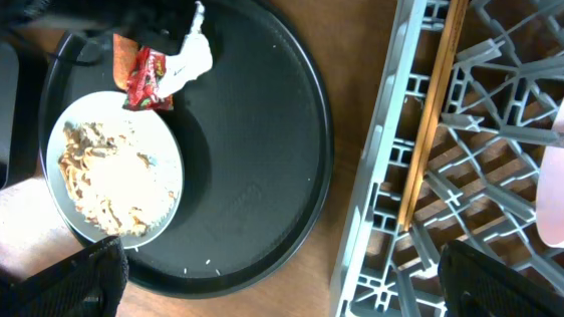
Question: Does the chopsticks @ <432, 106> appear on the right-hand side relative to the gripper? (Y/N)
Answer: Y

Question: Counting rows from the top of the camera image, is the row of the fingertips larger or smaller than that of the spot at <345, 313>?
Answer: smaller

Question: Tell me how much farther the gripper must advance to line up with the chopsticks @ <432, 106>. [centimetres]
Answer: approximately 20.8 centimetres

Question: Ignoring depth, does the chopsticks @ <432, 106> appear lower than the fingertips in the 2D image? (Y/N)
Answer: N

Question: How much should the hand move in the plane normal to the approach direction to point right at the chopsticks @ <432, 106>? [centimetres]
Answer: right 13.8 centimetres; down 2.7 centimetres

